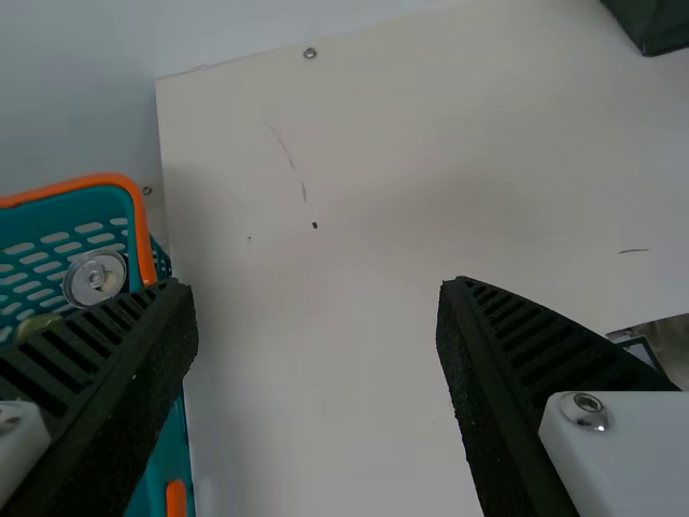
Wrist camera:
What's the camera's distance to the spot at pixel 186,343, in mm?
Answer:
I'd say 113 millimeters.
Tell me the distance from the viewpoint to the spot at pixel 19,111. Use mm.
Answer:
It's 437 millimeters away.
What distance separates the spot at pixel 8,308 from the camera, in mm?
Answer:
Maybe 439 millimeters.
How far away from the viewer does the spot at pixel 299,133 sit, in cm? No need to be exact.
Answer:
The spot at pixel 299,133 sits about 41 centimeters away.
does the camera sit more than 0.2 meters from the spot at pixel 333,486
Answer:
Yes.
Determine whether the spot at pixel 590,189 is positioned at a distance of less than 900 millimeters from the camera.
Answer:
Yes.
